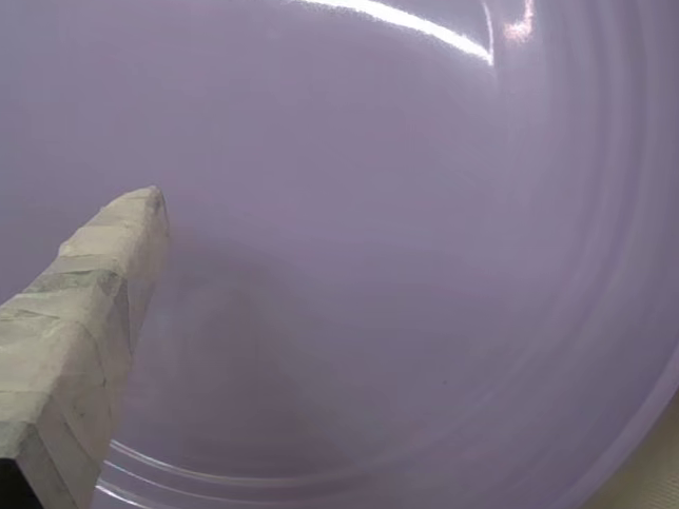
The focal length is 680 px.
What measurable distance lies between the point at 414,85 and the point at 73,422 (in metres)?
0.078

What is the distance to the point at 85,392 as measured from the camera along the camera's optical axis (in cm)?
9.1

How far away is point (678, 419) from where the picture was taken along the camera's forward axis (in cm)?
11.9

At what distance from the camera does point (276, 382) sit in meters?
0.134

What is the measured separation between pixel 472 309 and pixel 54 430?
0.071m

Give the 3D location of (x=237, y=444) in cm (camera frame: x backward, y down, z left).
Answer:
(-13.7, 3.8, 2.0)

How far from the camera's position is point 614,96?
0.109 m

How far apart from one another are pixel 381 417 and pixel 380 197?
1.63 inches

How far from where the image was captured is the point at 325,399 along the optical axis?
13.1 cm

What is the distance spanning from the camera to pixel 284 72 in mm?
130

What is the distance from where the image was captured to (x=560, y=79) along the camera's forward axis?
4.50 inches

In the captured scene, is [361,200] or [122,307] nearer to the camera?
[122,307]

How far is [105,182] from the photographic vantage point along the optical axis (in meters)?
0.144

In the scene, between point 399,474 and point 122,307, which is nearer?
point 122,307

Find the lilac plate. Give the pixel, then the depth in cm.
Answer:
(323, 183), 12.9 cm

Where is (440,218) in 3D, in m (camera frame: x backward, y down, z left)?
(-0.123, -0.006, -0.018)

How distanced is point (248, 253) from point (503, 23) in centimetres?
6.4

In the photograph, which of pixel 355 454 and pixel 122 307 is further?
pixel 355 454
